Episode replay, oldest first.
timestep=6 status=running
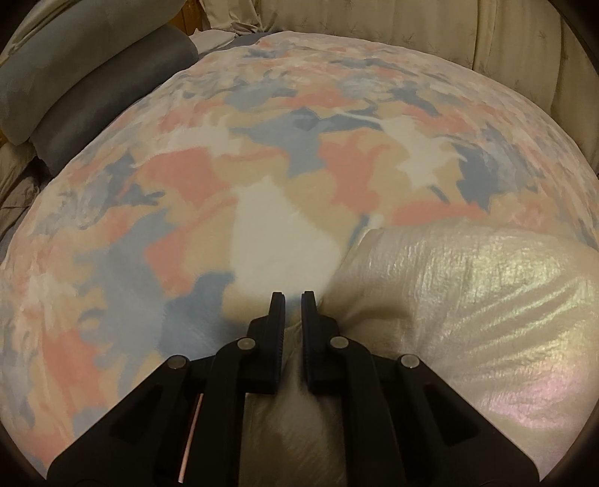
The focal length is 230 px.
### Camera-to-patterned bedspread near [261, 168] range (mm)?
233 millimetres

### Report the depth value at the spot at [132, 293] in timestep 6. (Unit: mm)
154 millimetres

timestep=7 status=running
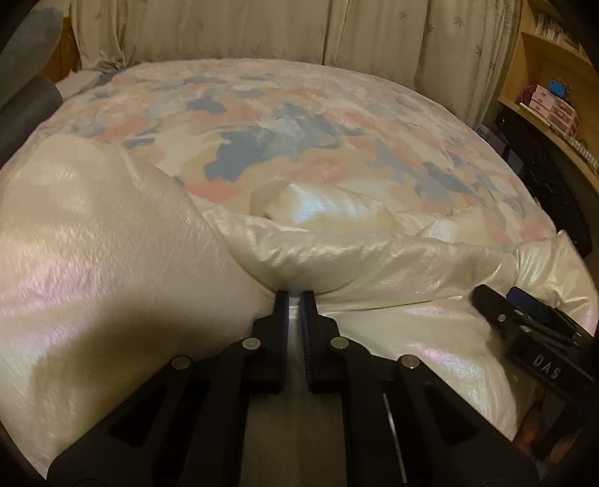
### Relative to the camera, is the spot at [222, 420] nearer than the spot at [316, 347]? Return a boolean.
True

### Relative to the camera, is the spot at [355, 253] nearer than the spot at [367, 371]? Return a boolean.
False

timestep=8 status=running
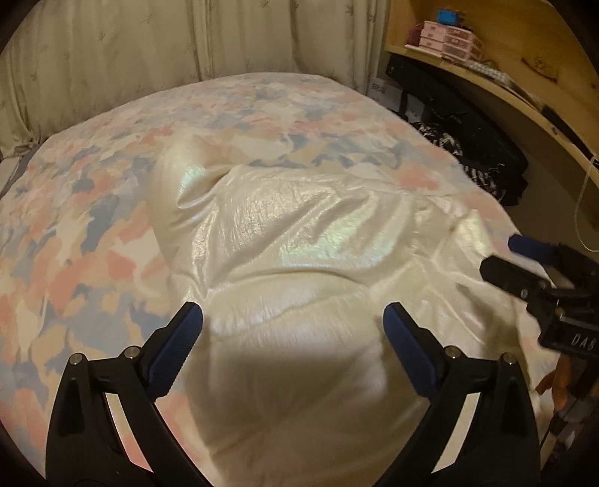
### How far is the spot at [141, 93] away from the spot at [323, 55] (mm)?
1052 millimetres

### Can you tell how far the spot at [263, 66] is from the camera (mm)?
1062 millimetres

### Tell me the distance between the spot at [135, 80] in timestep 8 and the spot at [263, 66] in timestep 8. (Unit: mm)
759 millimetres

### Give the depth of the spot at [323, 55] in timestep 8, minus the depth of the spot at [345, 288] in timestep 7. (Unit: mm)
855 millimetres

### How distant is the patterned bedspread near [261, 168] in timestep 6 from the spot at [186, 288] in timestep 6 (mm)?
142 millimetres

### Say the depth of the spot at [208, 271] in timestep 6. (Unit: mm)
168 millimetres

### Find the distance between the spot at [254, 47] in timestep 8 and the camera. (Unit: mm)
946 millimetres

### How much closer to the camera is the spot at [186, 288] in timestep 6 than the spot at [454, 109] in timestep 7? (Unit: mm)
792 millimetres

